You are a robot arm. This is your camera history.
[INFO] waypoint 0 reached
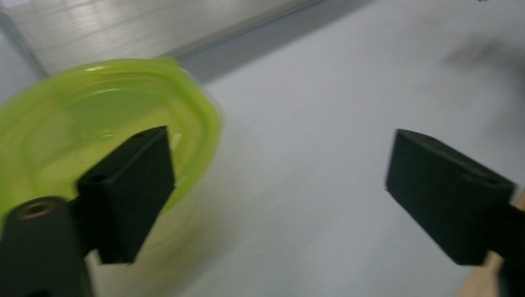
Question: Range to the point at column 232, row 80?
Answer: About 24.2 centimetres.

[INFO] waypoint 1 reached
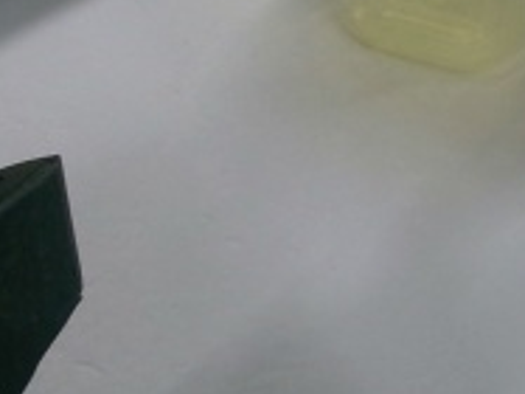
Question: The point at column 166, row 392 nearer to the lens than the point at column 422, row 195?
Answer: Yes.

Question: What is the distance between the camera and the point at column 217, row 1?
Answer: About 20.8 centimetres.

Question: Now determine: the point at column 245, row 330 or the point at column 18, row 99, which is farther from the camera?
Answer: The point at column 18, row 99.

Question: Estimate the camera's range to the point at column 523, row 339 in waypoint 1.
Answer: About 14.3 centimetres.

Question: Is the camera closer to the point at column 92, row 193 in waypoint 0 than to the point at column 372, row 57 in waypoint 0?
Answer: Yes.

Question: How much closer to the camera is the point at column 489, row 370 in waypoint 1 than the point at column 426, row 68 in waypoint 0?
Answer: 13.4 centimetres.

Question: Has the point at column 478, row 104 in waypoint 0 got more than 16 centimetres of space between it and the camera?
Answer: Yes.

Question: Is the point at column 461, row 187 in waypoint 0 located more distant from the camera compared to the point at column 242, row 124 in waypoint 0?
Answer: No.

